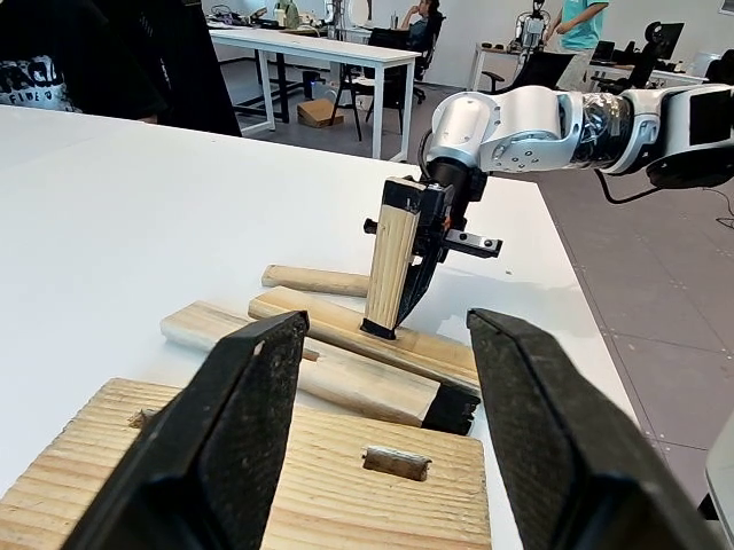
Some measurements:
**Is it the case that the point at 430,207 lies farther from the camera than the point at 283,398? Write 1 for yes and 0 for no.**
1

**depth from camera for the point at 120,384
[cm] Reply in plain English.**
22.0 cm from the camera.

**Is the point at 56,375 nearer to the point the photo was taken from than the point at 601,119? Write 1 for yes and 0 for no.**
1

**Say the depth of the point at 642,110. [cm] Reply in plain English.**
28.0 cm from the camera.

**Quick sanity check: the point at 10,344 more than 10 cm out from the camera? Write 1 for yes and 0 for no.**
1

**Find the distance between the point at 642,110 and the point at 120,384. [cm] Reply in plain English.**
It comes to 43.3 cm.

